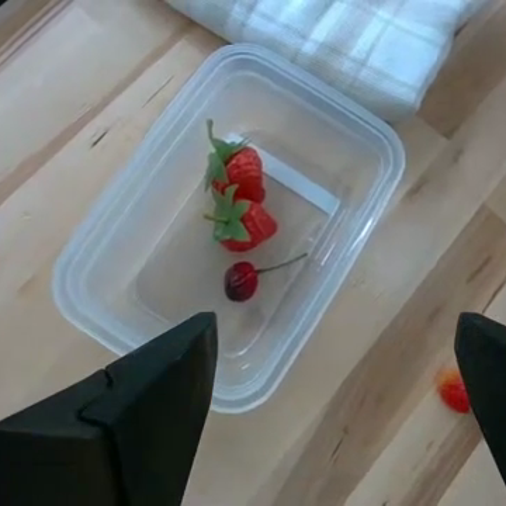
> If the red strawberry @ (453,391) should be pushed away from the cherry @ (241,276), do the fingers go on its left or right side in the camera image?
left
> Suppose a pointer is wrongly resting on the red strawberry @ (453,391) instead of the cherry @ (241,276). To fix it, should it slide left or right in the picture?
left
